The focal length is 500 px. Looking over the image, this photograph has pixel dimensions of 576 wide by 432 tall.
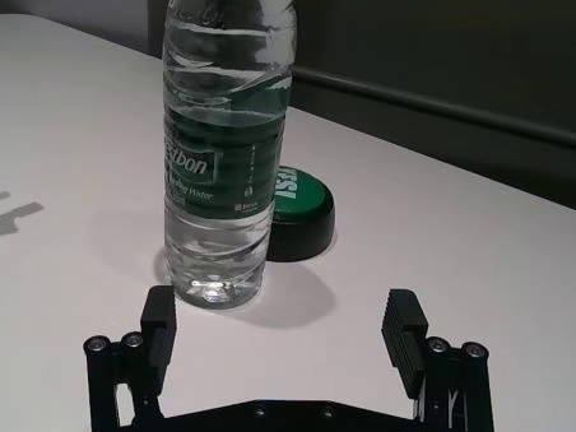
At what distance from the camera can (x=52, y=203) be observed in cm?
37.5

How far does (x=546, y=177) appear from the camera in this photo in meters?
0.86

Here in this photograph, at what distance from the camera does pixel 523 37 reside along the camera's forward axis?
0.79 meters

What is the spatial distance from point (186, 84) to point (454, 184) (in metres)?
0.33

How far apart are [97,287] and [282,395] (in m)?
0.14

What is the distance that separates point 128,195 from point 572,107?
0.71m

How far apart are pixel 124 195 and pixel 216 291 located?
0.484 feet

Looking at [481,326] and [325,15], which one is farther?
[325,15]

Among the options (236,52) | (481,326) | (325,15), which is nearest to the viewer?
(236,52)

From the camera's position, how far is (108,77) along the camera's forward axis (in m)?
0.60

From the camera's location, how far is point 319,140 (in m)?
0.53

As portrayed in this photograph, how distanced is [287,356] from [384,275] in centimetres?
10.8

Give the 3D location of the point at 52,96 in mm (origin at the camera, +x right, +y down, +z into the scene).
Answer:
(-256, -131, 534)

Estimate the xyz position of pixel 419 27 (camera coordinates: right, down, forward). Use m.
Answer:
(0.214, -0.308, 0.853)

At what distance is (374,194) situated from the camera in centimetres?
45.4

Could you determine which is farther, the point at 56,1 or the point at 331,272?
the point at 56,1

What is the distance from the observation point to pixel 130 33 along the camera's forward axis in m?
0.72

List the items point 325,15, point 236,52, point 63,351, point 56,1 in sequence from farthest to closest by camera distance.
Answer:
1. point 325,15
2. point 56,1
3. point 63,351
4. point 236,52

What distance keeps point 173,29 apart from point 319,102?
781 millimetres

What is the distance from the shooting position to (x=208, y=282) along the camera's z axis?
0.29 meters

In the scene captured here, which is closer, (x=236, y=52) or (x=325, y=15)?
(x=236, y=52)

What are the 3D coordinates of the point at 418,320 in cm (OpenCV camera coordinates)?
(4.0, 3.3, 15.8)

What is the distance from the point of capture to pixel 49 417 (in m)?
0.23
